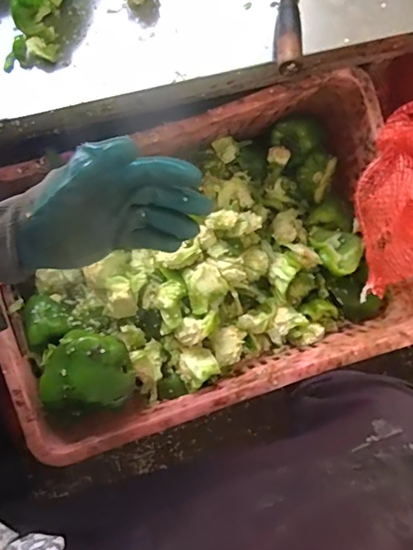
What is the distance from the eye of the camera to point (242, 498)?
405 millimetres

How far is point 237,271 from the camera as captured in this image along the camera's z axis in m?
0.598

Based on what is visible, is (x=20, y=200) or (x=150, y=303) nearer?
(x=20, y=200)

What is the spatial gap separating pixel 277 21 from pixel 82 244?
0.324 m

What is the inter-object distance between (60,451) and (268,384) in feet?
0.818

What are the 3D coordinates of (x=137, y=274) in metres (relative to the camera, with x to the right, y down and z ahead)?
(-0.085, -0.002, 0.565)

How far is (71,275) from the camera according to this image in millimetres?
580

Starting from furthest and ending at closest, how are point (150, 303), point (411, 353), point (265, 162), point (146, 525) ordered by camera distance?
point (411, 353)
point (265, 162)
point (150, 303)
point (146, 525)

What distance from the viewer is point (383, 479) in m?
0.355

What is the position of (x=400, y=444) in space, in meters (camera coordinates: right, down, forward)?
(0.139, 0.122, 0.361)

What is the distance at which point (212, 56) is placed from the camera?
50.4 cm

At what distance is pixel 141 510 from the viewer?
1.502 ft

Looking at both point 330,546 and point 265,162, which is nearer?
point 330,546

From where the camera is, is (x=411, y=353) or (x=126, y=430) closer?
(x=126, y=430)

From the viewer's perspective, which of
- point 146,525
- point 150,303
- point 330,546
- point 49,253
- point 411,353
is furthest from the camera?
point 411,353

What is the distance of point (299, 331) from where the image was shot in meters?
0.643

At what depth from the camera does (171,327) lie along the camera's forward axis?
1.845 feet

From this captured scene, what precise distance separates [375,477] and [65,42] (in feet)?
1.661

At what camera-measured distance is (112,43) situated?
0.506 meters

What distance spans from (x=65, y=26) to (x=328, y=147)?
14.97 inches

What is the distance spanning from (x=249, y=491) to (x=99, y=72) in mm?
436

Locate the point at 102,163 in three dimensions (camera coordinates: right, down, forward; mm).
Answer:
(-82, -88, 363)

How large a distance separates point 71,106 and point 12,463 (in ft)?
1.259
